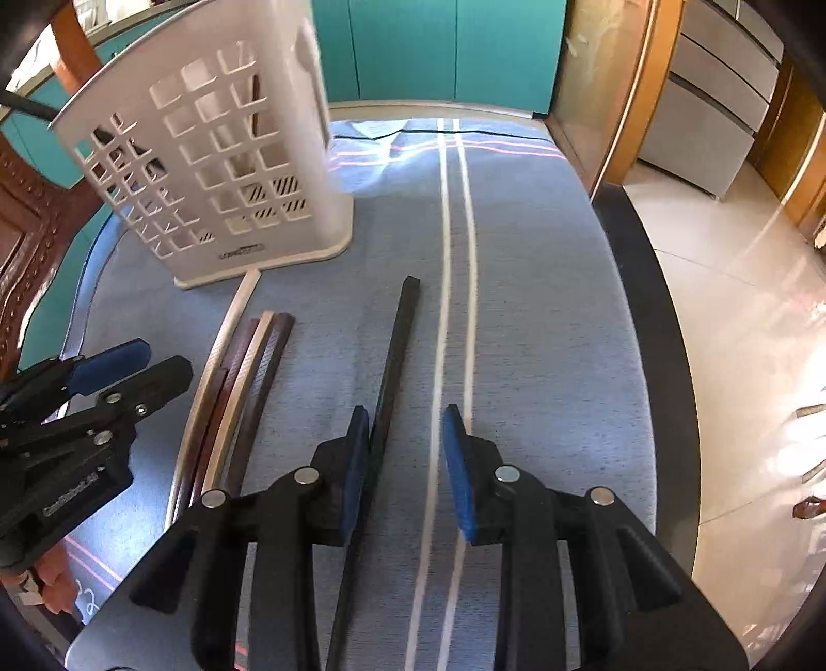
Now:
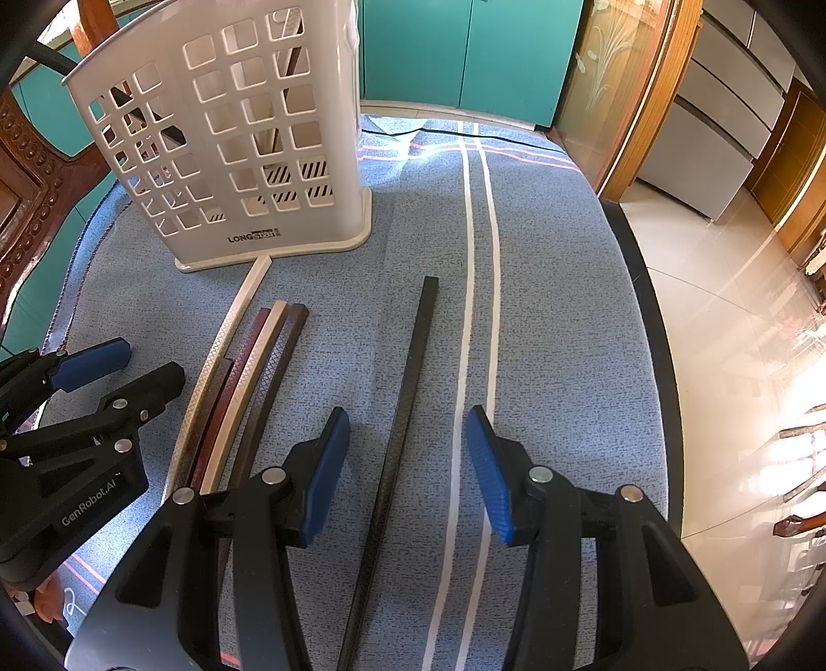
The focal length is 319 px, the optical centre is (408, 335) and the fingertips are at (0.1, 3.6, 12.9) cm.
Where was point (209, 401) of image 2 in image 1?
[208, 408]
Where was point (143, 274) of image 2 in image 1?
[145, 293]
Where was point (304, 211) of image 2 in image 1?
[284, 225]
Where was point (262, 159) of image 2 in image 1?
[238, 182]
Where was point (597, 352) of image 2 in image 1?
[578, 343]
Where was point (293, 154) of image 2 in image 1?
[264, 174]
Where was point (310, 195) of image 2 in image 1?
[287, 210]
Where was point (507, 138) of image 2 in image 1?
[488, 130]
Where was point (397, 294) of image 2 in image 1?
[377, 297]
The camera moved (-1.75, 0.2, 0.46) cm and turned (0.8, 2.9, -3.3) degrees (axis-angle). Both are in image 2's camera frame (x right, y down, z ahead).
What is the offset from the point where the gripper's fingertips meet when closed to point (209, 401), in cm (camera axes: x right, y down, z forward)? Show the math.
Match in image 1: (208, 408)
Lens distortion: too large to triangulate
Depth: about 12.2 cm
Right of the camera: about -9.0 cm
Down from the camera: about 3.0 cm
Offset = (right, down, depth) - fingertips = (-9.0, 3.0, 12.2) - (0.1, 3.6, 12.9) = (-9.1, -0.6, -0.7) cm
Would the fingertips close on that exact spot? no
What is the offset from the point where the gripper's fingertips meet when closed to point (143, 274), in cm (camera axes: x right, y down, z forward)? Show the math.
Match in image 1: (145, 293)
Lens distortion: too large to triangulate
Depth: about 15.8 cm
Right of the camera: about -18.1 cm
Down from the camera: about -4.2 cm
Offset = (right, down, depth) - fingertips = (-18.1, -4.2, 15.8) - (0.1, 3.6, 12.9) = (-18.2, -7.8, 2.9) cm
Would the fingertips close on that exact spot? no
